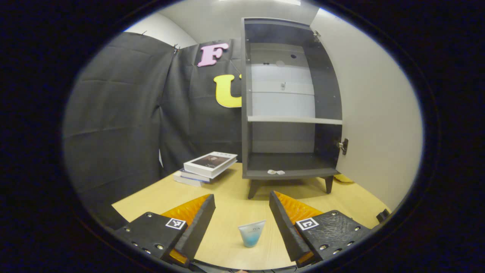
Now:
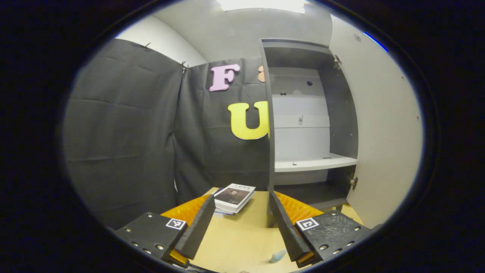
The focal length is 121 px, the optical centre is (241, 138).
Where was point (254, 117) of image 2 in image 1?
[239, 86]
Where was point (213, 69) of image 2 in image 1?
[202, 48]
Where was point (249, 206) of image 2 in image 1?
[229, 176]
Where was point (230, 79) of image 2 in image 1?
[218, 55]
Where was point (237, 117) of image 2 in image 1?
[222, 87]
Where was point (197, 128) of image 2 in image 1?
[183, 100]
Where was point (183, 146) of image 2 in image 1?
[169, 118]
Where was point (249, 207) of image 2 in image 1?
[229, 177]
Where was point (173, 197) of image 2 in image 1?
[157, 168]
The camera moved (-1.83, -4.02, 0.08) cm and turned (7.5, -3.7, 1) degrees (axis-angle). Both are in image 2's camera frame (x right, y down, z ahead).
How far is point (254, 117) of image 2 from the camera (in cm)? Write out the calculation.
In image 1: (239, 86)
Lens distortion: too large to triangulate
Depth by eye ≈ 25.2 cm
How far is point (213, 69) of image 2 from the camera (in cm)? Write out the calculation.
In image 1: (202, 48)
Lens distortion: too large to triangulate
Depth by eye ≈ 28.7 cm
